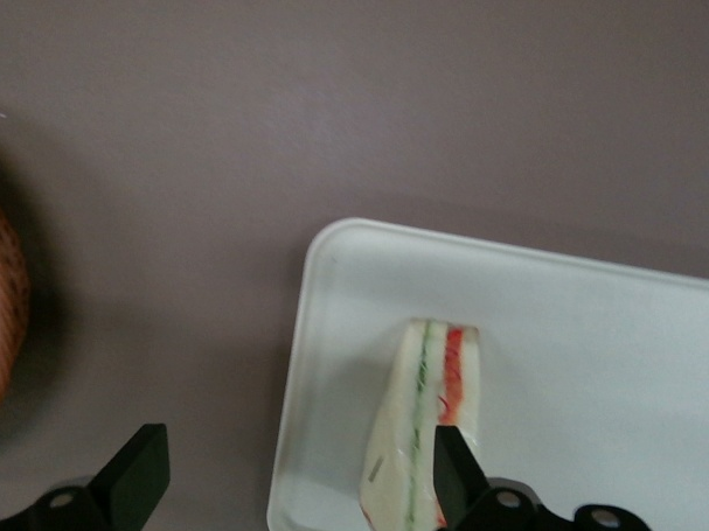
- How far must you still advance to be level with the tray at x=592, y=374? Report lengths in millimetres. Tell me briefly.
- Around 148mm forward.
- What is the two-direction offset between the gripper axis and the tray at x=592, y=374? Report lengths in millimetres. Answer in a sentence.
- Shift 191mm right and 34mm down.
